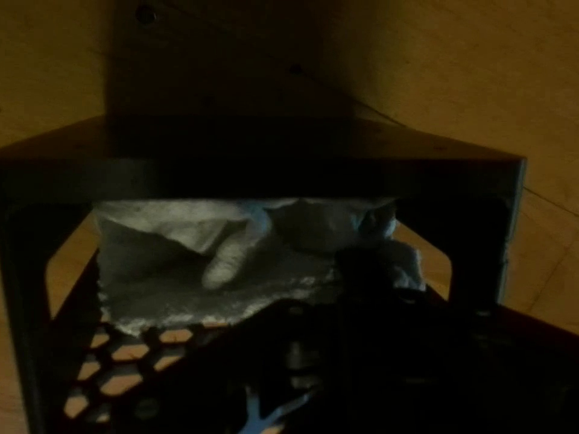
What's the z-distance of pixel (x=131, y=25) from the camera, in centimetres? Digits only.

21.2

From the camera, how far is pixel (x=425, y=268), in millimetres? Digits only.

281

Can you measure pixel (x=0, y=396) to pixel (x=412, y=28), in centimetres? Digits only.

31.3

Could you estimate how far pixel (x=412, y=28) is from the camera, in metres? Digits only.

0.235

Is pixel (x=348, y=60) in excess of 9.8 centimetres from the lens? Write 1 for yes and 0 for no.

1

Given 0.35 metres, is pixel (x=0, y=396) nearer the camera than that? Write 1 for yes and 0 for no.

1

